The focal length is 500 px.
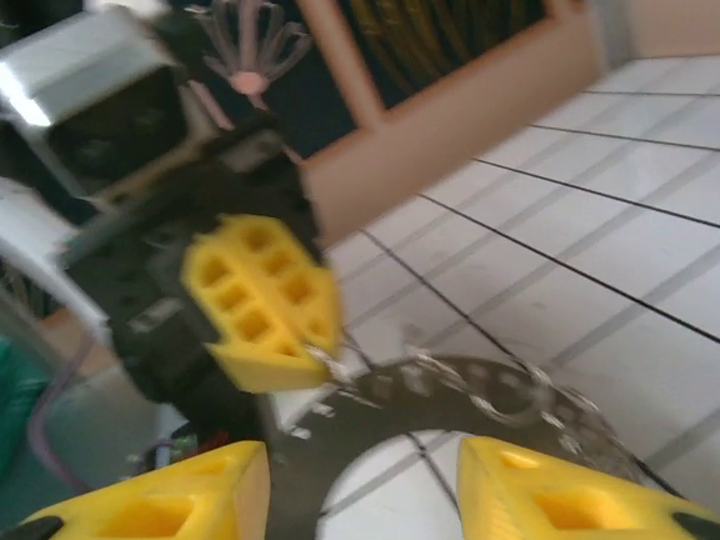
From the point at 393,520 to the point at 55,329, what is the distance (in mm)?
630

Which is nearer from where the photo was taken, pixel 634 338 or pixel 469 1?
pixel 634 338

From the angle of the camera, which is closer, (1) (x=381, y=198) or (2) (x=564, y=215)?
(2) (x=564, y=215)

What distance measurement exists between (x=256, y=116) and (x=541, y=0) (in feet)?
2.44

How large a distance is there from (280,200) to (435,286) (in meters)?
0.36

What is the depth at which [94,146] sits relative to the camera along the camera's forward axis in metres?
0.14

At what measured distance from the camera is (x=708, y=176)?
45.9cm

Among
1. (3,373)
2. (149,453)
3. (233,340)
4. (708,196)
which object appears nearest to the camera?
(233,340)

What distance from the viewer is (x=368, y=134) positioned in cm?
75.6

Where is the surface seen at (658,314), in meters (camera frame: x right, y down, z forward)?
(0.216, 0.032, 0.358)

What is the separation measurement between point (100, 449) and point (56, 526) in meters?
0.59

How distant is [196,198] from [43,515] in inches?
5.11

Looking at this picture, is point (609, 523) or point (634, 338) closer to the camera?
point (609, 523)

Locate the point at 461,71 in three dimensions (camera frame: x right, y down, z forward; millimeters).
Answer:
(157, -306, 770)

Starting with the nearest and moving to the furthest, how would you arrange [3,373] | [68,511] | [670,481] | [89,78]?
[68,511], [89,78], [670,481], [3,373]

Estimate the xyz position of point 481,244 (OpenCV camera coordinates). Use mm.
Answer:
(133, -28, 544)

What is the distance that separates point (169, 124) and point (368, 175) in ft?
2.08

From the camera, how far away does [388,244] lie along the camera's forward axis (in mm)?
648

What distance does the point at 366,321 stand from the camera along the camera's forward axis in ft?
1.72

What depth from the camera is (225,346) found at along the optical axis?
158mm

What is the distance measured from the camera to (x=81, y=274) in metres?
0.17

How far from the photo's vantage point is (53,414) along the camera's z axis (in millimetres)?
696

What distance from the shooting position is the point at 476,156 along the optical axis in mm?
748
